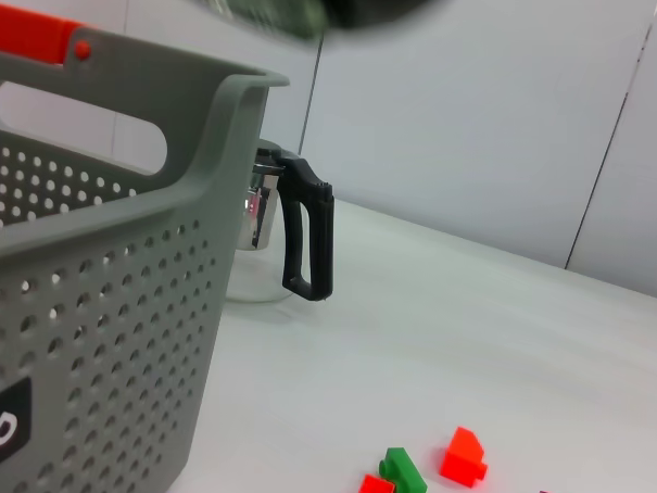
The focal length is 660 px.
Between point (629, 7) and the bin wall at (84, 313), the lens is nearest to the bin wall at (84, 313).
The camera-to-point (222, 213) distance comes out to 10 inches.
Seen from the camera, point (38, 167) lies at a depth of 14 inches.
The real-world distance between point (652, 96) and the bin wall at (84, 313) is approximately 30 inches.
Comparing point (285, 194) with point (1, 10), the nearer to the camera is point (1, 10).
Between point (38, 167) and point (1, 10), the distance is 3 inches.
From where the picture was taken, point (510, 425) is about 17 inches away.
